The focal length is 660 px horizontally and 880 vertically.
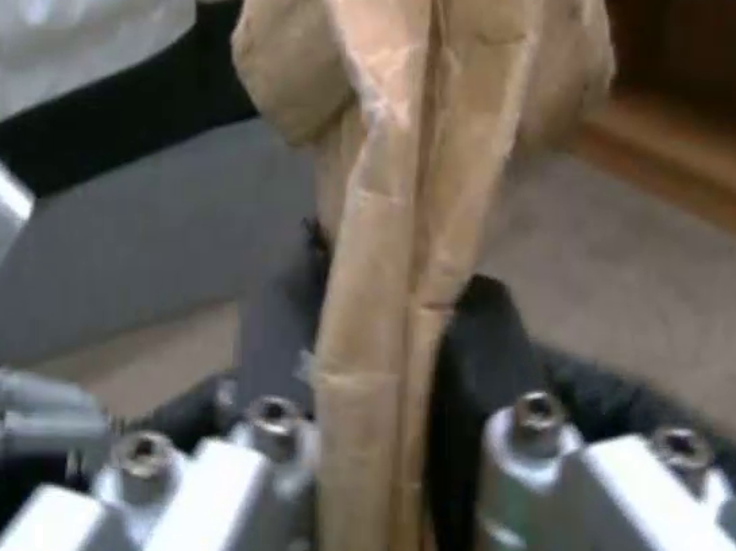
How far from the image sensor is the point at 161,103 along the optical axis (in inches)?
30.89

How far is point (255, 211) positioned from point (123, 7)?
0.970ft

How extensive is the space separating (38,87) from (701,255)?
932 millimetres

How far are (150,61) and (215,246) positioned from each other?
0.207 meters

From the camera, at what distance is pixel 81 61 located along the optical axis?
653 millimetres

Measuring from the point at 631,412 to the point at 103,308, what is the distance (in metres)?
0.759

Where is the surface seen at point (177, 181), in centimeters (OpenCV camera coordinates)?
(-24.2, -8.9, 81.5)

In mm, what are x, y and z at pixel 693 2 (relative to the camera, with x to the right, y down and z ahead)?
(614, -390, 1311)

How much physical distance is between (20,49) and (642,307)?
2.665 ft

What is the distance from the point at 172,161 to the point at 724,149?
34.87 inches

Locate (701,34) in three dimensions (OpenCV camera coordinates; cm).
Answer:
(63.2, -34.6, 131.9)

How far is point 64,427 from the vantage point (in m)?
0.209

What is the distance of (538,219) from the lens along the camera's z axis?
109.9cm

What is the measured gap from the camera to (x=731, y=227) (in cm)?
108.0

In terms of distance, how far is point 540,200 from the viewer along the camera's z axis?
1140 mm

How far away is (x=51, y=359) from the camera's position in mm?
818

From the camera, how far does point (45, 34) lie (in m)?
0.615

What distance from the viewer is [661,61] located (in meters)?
1.380
